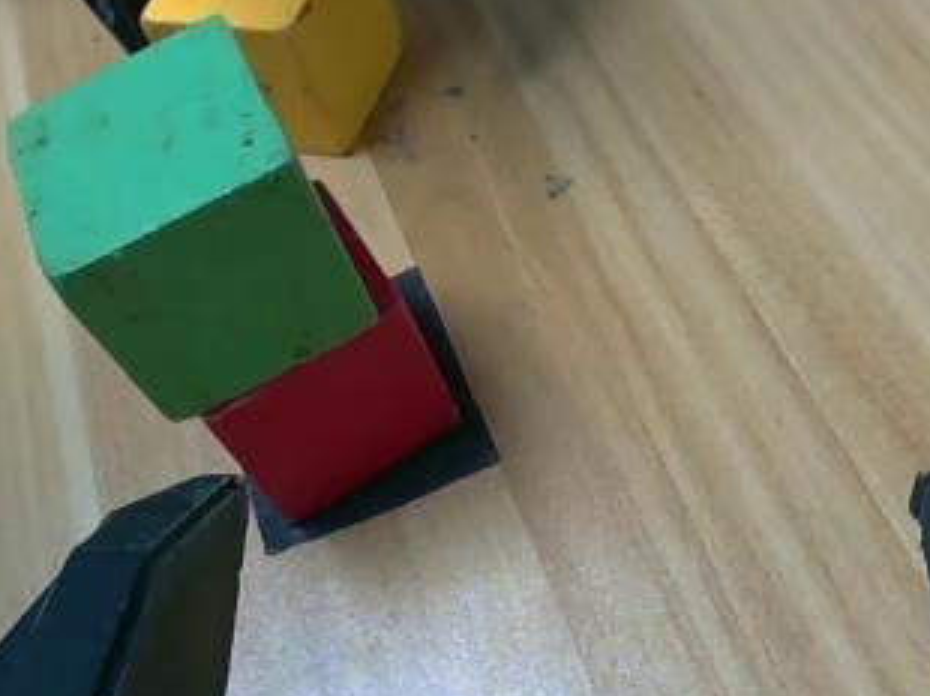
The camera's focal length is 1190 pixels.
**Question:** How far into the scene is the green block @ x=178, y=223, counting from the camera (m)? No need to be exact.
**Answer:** 0.18

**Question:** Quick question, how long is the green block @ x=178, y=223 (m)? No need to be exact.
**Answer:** 0.06

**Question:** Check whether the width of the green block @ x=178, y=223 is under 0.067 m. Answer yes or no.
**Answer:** yes

